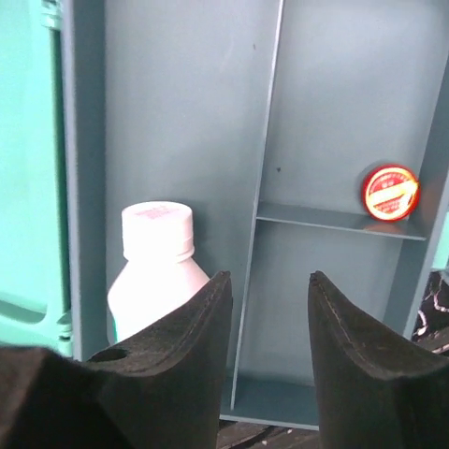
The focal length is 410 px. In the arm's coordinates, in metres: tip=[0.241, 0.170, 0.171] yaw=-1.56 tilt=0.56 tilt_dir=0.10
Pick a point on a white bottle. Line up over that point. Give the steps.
White bottle: pixel (161, 278)
Spot straight below the gripper: (274, 234)
Offset right in the picture ≈ -0.046 m
Offset up in the picture ≈ -0.009 m
Picture right, in the arm's axes = (cos(yaw), sin(yaw)) = (cos(-1.56), sin(-1.56)) = (0.011, -1.000)
Picture up, in the arm's axes = (-sin(yaw), cos(yaw)) = (1.000, 0.011)
Move = offset right × picture right + offset up × picture up = -0.046 × (0.011, -1.000) + (-0.009) × (1.000, 0.011) = (-0.010, 0.046) m
New position = tip + move = (0.241, 0.170) + (-0.010, 0.046) = (0.231, 0.216) m
Distance to move = √((-0.010)² + 0.046²) = 0.047 m
Lined up before moving (within 0.02 m)? 0.047 ≥ 0.02, so no
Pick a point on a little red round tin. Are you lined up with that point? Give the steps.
Little red round tin: pixel (390, 187)
Spot straight below the gripper: (274, 234)
Offset right in the picture ≈ 0.052 m
Offset up in the picture ≈ 0.025 m
Picture right, in the arm's axes = (cos(yaw), sin(yaw)) = (cos(-1.56), sin(-1.56)) = (0.011, -1.000)
Picture up, in the arm's axes = (-sin(yaw), cos(yaw)) = (1.000, 0.011)
Move = offset right × picture right + offset up × picture up = 0.052 × (0.011, -1.000) + 0.025 × (1.000, 0.011) = (0.026, -0.052) m
New position = tip + move = (0.241, 0.170) + (0.026, -0.052) = (0.267, 0.118) m
Distance to move = √(0.026² + (-0.052)²) = 0.058 m
Lined up (within 0.02 m)? 0.058 ≥ 0.02, so no
